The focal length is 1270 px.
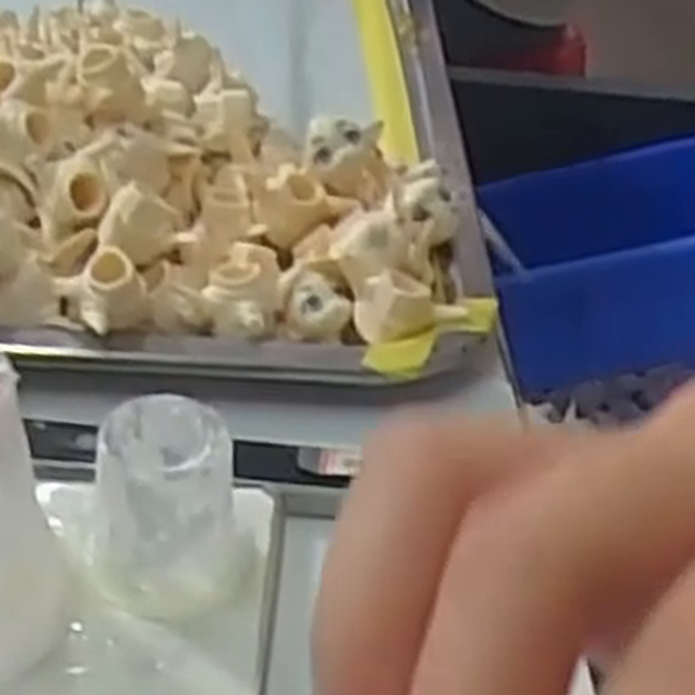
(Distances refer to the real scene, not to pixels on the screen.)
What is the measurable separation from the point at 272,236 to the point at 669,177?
505mm

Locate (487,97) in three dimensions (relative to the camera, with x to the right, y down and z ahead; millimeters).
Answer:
(86, -154, 825)

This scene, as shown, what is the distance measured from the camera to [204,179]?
397 millimetres

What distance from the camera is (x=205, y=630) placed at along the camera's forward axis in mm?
268

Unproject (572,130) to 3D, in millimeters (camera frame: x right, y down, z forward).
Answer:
(141, -135, 836)

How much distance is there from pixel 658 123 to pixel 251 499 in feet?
1.980

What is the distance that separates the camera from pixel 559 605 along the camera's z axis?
13.7 cm

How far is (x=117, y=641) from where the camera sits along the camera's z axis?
26.2 cm

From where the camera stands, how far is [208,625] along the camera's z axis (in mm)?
269

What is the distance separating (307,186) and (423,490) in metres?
0.232

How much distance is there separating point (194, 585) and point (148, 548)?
0.019 metres

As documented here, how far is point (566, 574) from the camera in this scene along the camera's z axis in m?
0.139

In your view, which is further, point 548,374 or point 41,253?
point 548,374

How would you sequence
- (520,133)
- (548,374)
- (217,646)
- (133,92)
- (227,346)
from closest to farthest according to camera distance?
1. (217,646)
2. (227,346)
3. (133,92)
4. (548,374)
5. (520,133)

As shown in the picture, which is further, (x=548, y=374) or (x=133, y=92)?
(x=548, y=374)

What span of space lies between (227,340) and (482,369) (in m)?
0.073

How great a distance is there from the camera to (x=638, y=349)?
0.626m

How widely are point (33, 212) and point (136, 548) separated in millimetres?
135

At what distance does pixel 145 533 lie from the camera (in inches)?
10.32

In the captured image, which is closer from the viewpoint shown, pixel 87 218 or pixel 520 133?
pixel 87 218

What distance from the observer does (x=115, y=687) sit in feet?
0.824

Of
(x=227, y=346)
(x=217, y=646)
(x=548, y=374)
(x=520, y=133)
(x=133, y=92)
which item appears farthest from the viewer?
(x=520, y=133)

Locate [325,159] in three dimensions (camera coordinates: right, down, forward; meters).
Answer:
(-0.007, -0.054, 0.382)
